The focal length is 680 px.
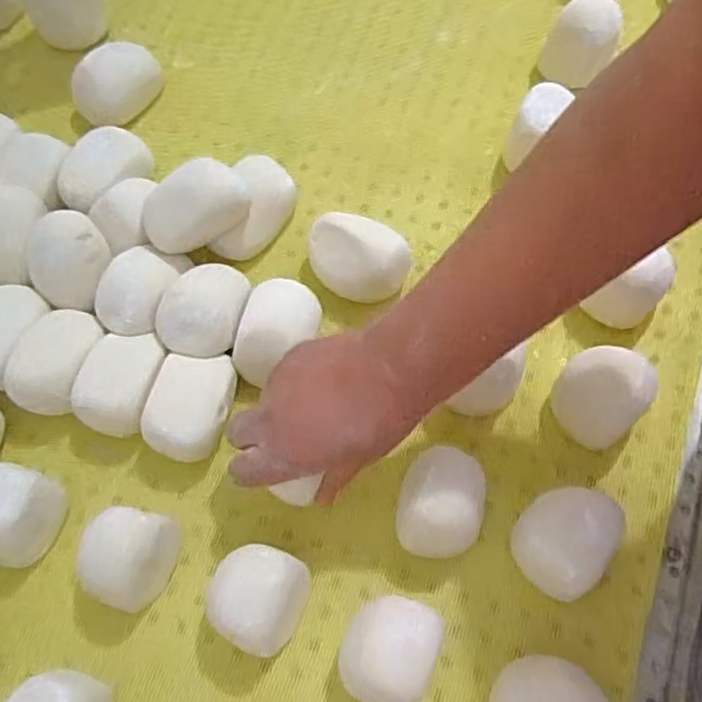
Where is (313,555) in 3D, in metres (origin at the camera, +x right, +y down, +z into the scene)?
(-0.025, 0.135, 0.449)

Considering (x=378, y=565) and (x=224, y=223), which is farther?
(x=224, y=223)

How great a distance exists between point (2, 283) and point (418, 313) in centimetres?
33.2

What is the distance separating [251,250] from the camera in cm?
51.6

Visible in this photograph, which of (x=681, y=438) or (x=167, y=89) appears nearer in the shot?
(x=681, y=438)

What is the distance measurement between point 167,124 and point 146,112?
23 millimetres

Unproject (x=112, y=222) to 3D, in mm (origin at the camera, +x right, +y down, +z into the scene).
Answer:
(-174, -93, 495)

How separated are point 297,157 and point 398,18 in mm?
174

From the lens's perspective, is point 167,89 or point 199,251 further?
point 167,89

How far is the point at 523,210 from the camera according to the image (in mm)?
320

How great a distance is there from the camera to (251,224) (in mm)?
499

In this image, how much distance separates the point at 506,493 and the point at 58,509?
29.2 cm

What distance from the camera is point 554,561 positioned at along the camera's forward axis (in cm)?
39.2

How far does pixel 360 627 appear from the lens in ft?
1.273

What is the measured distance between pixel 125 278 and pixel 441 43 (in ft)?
1.157

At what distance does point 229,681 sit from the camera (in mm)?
422

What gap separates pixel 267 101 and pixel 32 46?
0.742 feet

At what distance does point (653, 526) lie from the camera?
442 millimetres

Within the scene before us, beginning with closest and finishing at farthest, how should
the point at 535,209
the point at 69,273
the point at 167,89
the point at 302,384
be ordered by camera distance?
the point at 535,209 < the point at 302,384 < the point at 69,273 < the point at 167,89

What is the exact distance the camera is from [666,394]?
475 mm

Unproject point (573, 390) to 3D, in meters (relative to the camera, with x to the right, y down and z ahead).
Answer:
(0.145, 0.026, 0.443)

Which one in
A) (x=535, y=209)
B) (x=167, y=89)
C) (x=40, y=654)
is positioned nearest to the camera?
(x=535, y=209)

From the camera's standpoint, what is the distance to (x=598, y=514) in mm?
397
